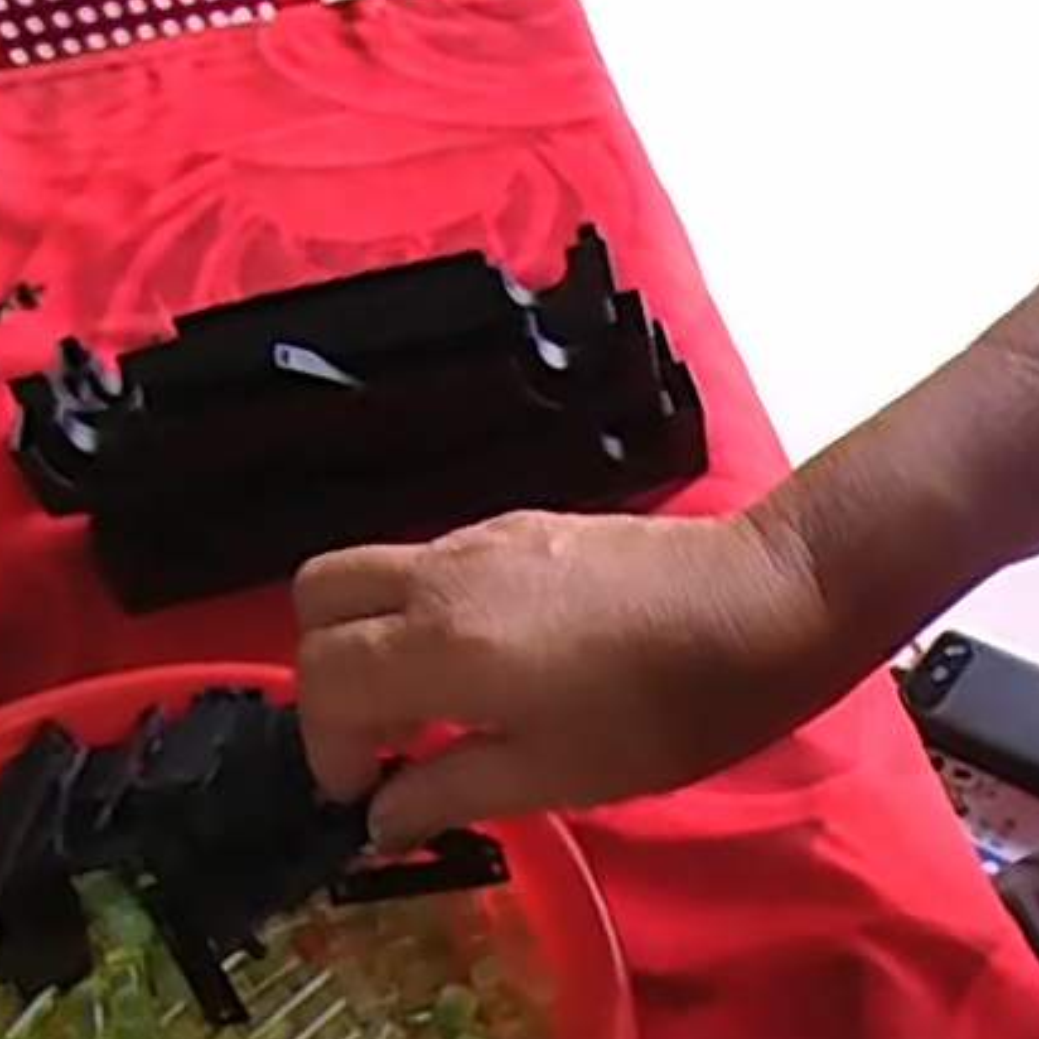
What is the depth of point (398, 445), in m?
0.484
